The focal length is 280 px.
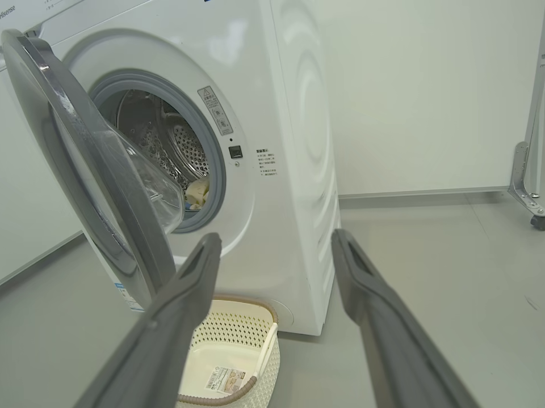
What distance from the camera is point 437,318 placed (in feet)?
2.044

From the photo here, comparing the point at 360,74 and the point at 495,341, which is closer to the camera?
the point at 495,341

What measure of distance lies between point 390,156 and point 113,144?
94.6 cm

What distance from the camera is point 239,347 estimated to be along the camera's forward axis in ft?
2.118

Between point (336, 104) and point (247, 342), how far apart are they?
78.9 cm

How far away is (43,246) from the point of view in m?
1.204

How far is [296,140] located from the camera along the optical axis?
47.5cm

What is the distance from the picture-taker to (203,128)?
464 millimetres

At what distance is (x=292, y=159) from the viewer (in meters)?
0.452

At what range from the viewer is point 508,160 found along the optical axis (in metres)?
0.915

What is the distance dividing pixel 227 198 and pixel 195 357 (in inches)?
15.74

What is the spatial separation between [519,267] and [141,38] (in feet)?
3.254

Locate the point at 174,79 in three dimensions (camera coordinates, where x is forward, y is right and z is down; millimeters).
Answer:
(442, -157, -198)

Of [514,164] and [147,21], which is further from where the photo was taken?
[514,164]

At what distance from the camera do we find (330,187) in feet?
2.417

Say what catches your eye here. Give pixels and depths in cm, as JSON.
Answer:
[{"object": "cream basket", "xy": [269, 351], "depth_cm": 48.6}, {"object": "white washing machine", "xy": [290, 170], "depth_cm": 44.3}]

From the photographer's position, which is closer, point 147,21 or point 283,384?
point 147,21

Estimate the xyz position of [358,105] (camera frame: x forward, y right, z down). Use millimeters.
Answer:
(948, 294, -338)
